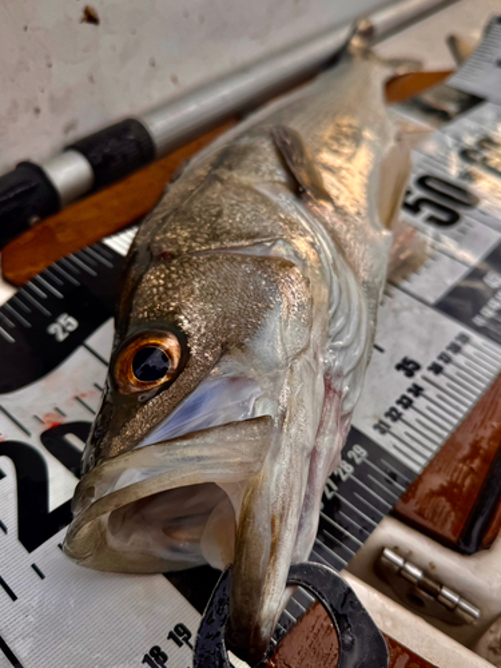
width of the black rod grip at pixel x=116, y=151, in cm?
3.5 centimetres
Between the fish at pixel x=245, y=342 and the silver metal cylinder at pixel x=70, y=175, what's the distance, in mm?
225 millimetres
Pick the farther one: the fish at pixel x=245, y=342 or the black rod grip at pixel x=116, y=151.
The black rod grip
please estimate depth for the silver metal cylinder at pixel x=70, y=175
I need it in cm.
46.3 centimetres
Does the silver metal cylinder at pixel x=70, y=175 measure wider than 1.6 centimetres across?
Yep
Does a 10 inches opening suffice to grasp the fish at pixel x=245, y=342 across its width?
Yep
